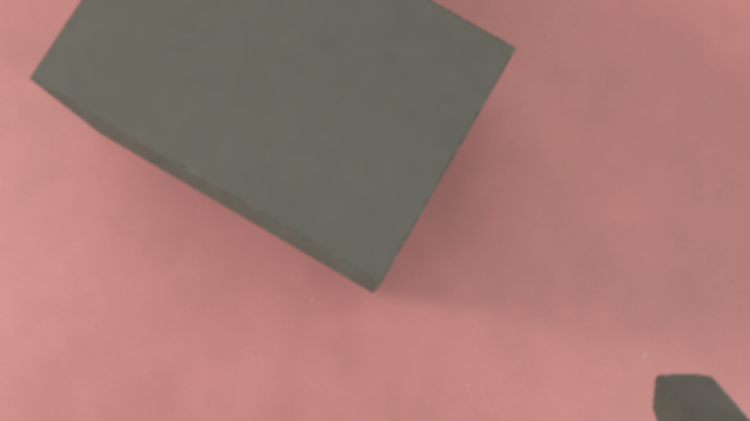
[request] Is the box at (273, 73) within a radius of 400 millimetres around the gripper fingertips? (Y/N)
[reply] Y.
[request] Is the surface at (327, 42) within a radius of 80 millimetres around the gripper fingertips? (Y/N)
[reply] N.
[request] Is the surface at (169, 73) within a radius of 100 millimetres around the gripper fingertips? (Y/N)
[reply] N.
